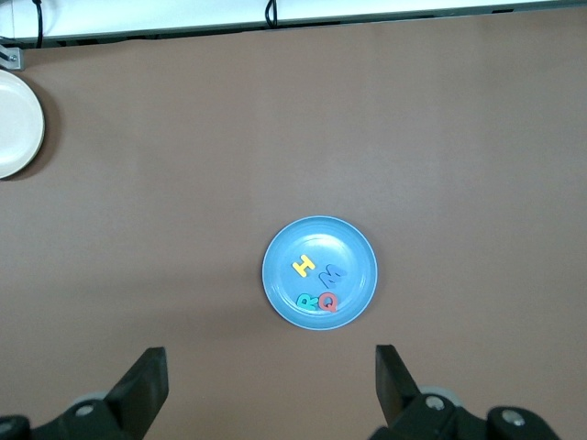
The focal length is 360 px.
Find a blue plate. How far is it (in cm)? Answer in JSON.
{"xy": [318, 263], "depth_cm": 62.5}
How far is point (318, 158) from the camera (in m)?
0.64
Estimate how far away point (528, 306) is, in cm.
62.3
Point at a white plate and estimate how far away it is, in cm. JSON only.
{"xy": [21, 112], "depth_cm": 64.6}
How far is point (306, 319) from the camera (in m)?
0.62
